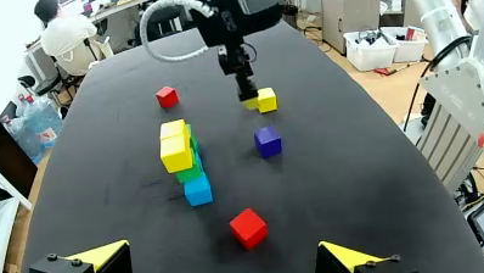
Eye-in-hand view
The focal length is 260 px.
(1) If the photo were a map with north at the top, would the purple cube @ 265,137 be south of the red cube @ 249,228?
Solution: no
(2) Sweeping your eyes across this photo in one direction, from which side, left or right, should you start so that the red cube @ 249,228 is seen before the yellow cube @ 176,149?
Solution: right
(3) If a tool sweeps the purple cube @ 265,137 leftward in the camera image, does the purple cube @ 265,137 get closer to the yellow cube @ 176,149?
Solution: yes
